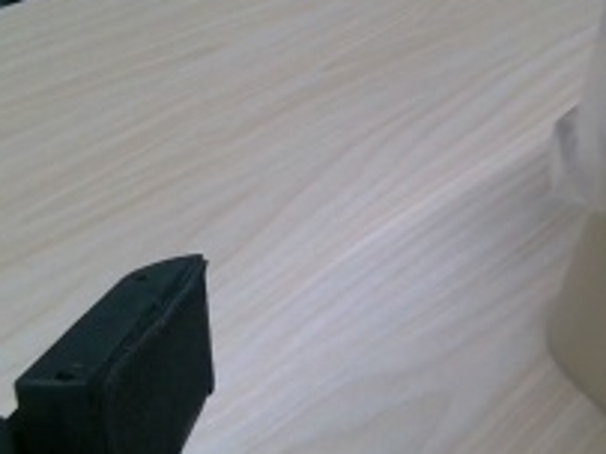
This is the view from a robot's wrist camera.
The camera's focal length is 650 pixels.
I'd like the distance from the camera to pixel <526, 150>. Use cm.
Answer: Roughly 32.8 centimetres.
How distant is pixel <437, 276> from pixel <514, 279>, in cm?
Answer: Around 3.4 centimetres, point to point.
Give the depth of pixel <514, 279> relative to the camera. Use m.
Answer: 0.277 metres, roughly.
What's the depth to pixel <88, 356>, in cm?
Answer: Looks like 7.3 centimetres.
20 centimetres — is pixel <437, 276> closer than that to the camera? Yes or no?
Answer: No.
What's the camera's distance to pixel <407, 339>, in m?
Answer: 0.262 metres.
